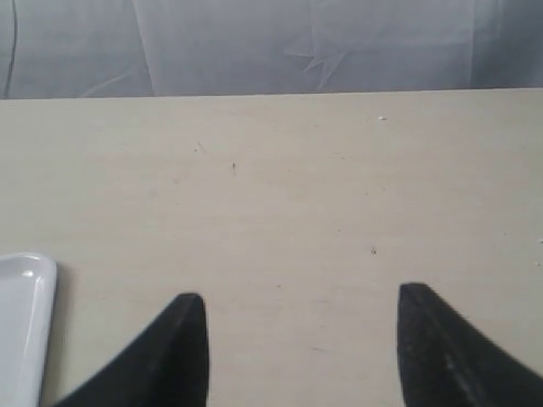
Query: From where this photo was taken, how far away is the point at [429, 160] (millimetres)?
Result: Roughly 515 mm
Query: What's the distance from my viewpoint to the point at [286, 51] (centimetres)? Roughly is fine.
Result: Roughly 76 cm
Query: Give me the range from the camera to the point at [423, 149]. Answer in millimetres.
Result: Roughly 533 mm
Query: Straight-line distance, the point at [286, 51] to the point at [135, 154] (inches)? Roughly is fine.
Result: Roughly 12 in
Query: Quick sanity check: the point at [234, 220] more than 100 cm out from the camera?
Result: Nope
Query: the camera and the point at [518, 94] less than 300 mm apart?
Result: Nope
